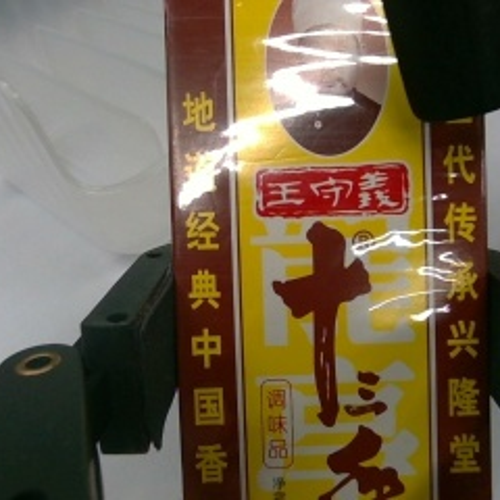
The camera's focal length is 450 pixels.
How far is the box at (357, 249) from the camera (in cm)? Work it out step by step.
Real size ≈ 5.6 cm
Endpoints: (175, 252), (483, 247)
Apparent size = √((483 − 175)² + (252 − 247)²) = 308 px
Depth = focal length × real size ÷ apparent size = 450 × 5.6 ÷ 308 = 8.2 cm
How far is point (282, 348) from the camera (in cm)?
8.2
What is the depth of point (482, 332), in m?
0.082
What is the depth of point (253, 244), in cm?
8.2
